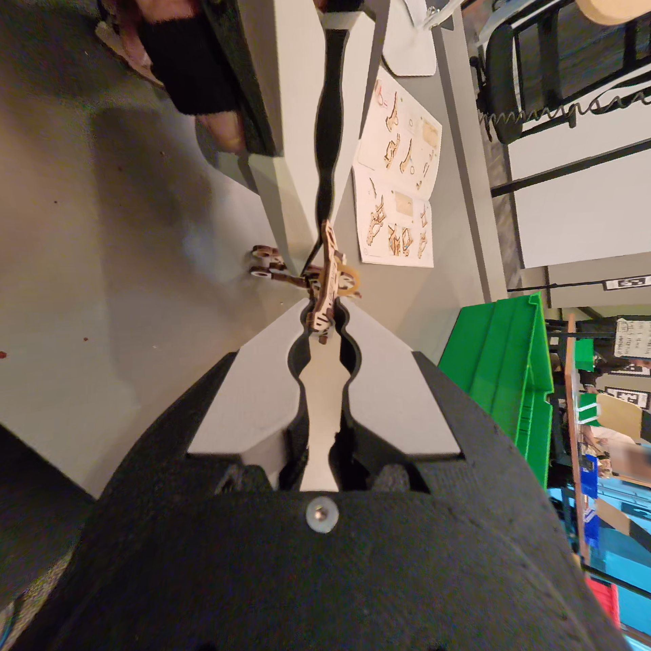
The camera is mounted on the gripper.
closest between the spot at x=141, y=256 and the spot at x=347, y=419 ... The spot at x=347, y=419.
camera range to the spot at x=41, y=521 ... 10.6 cm.
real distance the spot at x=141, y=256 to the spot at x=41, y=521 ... 11.4 cm.
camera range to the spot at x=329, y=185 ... 12.6 cm.
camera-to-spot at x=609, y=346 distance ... 225.9 cm.
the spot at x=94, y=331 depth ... 11.8 cm.
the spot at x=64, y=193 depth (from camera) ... 11.2 cm.
